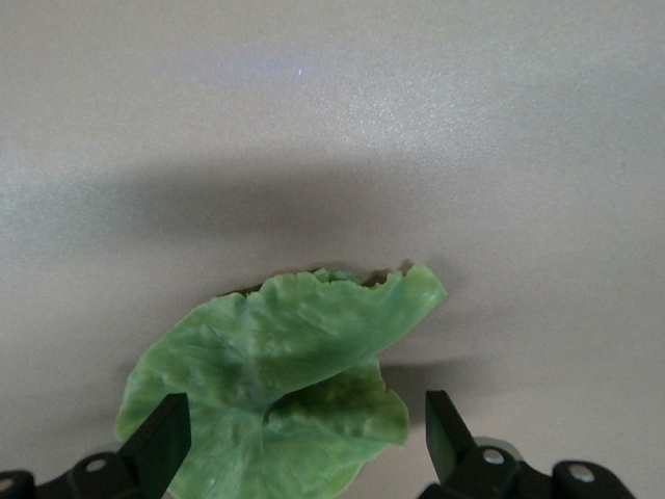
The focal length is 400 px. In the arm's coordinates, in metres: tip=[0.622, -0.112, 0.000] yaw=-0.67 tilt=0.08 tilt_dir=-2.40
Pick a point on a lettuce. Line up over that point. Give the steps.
Lettuce: at (275, 364)
Going straight down, the gripper lands at: (308, 397)
Offset right in the picture ≈ -0.012 m
Offset up in the picture ≈ 0.017 m
Picture right, in the arm's axes = (cos(yaw), sin(yaw)) = (cos(-0.67), sin(-0.67)) = (0.784, -0.621)
Picture up, in the arm's axes = (-sin(yaw), cos(yaw)) = (0.621, 0.784)
Move = offset right * picture right + offset up * picture up = -0.012 * (0.784, -0.621) + 0.017 * (0.621, 0.784) = (0.001, 0.021) m
New position = tip + move = (0.622, -0.112) + (0.001, 0.021) = (0.623, -0.091) m
Length of the move = sqrt(0.001^2 + 0.021^2) = 0.021 m
Lined up already (within 0.02 m)? 0.021 >= 0.02, so no
